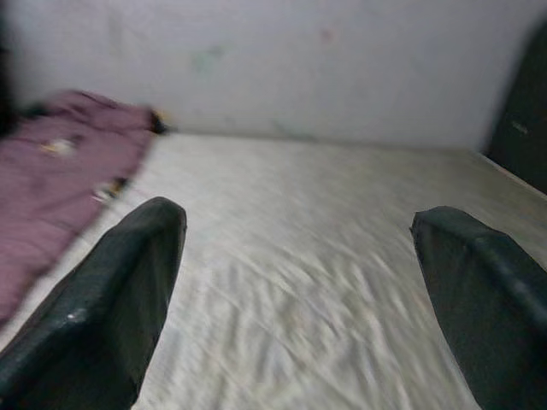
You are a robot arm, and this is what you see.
3D distance between point [371, 391] and point [167, 376]:
284 mm
sensor-to-point [195, 295] distance:
612 mm
measured depth of point [241, 379]:
481 mm
camera-to-point [479, 274] distance:
71 mm
